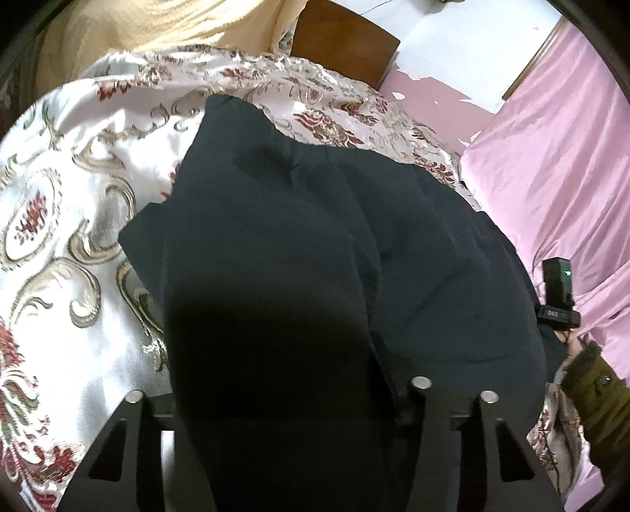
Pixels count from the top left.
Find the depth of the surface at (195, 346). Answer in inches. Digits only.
2.9
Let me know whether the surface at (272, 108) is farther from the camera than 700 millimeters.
No.
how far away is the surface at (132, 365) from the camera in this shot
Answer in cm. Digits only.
8.6
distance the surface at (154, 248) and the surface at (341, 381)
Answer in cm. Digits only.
10.4
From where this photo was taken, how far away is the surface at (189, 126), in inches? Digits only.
8.7
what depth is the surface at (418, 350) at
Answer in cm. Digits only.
13.0
